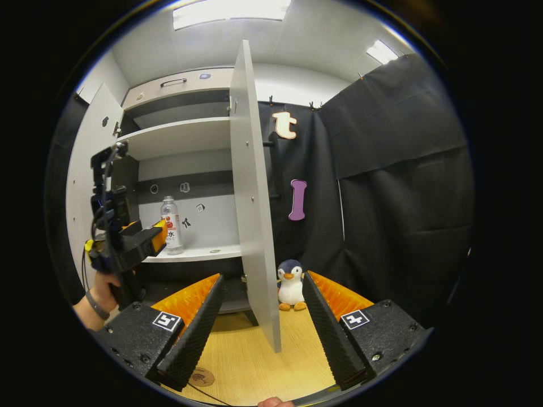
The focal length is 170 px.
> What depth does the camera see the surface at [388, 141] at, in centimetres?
71.6 cm
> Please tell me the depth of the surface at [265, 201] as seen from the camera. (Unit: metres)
0.213 m
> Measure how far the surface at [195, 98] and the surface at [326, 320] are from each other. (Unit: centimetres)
77.2 cm
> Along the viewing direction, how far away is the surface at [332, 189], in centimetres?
111.7 cm
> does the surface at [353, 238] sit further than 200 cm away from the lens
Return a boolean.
False
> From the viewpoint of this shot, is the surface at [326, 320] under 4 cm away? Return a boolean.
False
